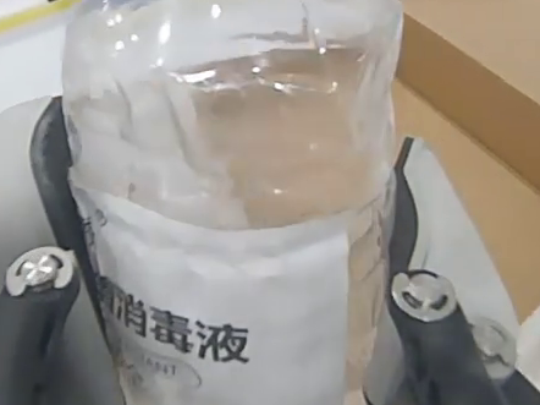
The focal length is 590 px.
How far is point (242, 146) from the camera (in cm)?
9.1
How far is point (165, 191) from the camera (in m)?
0.094
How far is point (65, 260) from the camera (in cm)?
9.6
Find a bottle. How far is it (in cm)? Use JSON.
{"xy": [229, 59], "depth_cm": 9.0}
